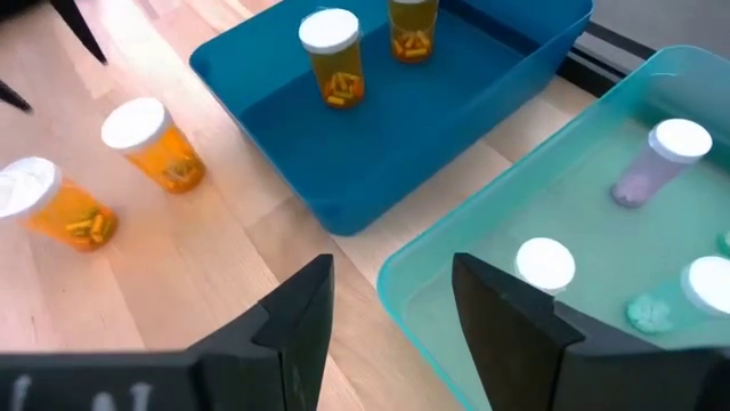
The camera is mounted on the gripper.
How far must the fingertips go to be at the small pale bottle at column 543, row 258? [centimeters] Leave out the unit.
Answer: 10.3
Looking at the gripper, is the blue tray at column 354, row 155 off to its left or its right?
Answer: left
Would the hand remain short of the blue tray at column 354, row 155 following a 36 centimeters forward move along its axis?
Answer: No.
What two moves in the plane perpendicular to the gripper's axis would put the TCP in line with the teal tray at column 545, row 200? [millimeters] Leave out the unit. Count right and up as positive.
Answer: [118, -33]
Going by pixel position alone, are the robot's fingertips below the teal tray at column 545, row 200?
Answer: Yes.
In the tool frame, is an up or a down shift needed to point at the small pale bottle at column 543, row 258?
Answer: down
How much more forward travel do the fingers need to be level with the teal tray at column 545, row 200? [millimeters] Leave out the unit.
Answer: 152
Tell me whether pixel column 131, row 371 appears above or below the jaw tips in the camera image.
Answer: Below.
